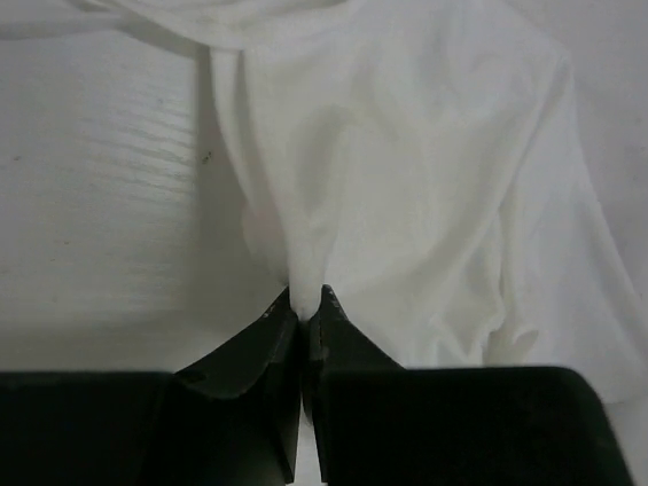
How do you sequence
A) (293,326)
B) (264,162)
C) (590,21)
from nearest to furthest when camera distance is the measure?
(293,326)
(264,162)
(590,21)

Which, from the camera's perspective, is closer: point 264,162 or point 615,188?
point 264,162

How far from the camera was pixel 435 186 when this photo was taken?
21.4 cm

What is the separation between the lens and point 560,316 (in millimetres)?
289

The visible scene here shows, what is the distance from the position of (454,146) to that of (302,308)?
0.443ft

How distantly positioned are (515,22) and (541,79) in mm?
36

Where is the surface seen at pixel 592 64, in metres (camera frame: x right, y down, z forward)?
(0.171, -0.114, 0.283)

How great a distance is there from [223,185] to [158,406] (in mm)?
135

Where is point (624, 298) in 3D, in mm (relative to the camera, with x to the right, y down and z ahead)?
(220, 41, 325)

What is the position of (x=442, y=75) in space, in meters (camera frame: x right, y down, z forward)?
(0.056, -0.079, 0.211)

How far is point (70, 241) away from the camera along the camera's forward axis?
13.7 centimetres

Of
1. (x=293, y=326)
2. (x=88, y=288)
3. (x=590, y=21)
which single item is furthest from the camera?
(x=590, y=21)

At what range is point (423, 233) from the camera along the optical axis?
0.21m

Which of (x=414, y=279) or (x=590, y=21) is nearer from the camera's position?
(x=414, y=279)

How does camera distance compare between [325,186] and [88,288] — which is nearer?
[88,288]

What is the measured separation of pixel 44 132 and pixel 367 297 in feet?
0.44

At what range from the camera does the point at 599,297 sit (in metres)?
0.31

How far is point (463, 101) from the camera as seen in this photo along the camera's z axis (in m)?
0.22

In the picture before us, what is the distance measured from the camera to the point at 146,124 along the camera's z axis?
146 millimetres

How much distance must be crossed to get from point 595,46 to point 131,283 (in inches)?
12.08

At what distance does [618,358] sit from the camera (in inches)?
12.95

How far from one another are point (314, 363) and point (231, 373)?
1.6 centimetres

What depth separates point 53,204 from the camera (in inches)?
5.27
